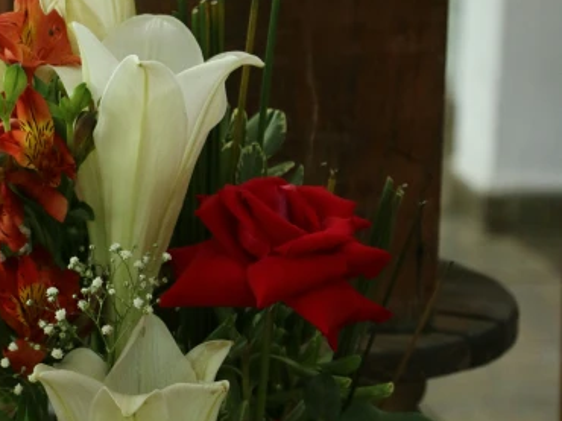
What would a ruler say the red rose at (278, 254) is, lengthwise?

11 cm

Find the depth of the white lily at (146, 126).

159 cm

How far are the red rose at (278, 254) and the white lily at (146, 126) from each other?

11 cm

